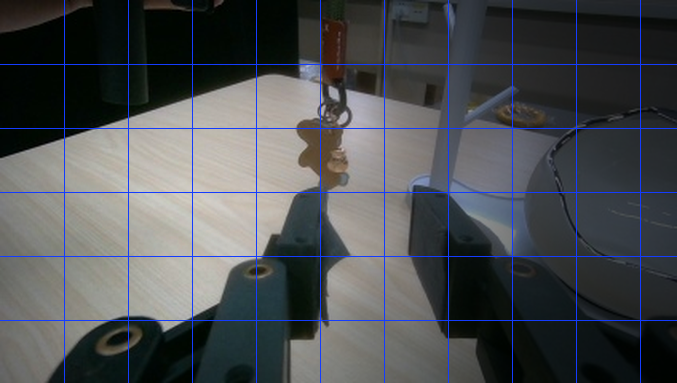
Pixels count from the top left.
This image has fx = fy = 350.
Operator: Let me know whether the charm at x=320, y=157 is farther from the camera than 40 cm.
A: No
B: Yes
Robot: A
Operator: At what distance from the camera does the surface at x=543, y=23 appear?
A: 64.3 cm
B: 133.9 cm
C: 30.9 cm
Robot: B
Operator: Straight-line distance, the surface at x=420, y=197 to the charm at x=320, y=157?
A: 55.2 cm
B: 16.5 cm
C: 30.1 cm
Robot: B
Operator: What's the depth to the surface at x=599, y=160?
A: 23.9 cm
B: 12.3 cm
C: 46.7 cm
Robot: A
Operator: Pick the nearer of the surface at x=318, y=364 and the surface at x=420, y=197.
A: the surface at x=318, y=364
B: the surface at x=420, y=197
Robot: B
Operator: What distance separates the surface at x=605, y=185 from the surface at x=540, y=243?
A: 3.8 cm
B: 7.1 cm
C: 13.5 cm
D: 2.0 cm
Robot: B
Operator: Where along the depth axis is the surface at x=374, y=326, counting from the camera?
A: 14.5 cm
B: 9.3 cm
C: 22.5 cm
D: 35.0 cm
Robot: C
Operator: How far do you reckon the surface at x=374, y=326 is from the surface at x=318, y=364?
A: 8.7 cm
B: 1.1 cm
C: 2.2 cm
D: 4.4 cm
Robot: D
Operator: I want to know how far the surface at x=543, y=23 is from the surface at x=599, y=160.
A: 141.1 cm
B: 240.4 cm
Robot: A
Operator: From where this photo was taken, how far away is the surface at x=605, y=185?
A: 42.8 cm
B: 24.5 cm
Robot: B
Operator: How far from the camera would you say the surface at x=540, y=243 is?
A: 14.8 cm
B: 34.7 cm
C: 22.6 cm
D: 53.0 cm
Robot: C
